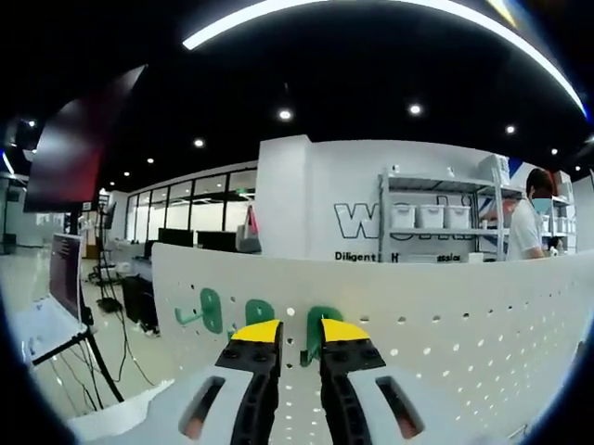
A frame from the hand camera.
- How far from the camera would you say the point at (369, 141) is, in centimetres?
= 250.0
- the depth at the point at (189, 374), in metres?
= 0.171
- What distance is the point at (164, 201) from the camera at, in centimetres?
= 420.0
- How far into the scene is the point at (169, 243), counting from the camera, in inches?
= 87.6
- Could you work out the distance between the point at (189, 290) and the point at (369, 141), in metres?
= 2.906
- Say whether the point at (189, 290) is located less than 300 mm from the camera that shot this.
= yes
